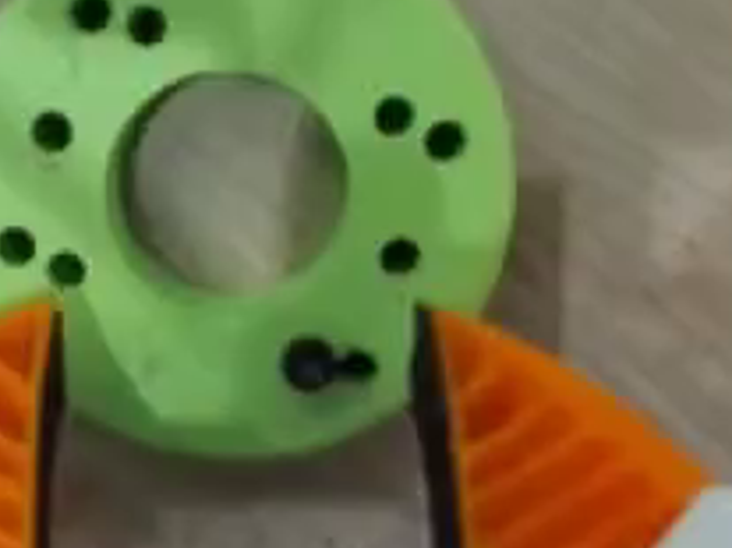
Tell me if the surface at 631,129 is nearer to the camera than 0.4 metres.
Yes.
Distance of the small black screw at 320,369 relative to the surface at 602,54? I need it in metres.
The distance separating the surface at 602,54 and the small black screw at 320,369 is roughly 0.072 metres.
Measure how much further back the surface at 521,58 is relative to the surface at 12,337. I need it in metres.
Seen from the camera, the surface at 521,58 lies further off than the surface at 12,337 by about 0.048 metres.
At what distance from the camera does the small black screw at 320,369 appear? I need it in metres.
Seen from the camera, the small black screw at 320,369 lies at a depth of 0.216 metres.
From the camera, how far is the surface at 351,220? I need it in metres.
The depth of the surface at 351,220 is 0.217 metres.
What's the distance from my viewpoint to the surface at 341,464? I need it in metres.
Along the camera's viewing axis, the surface at 341,464 is 0.232 metres out.
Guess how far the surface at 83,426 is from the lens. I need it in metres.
In camera coordinates, the surface at 83,426 has a depth of 0.228 metres.
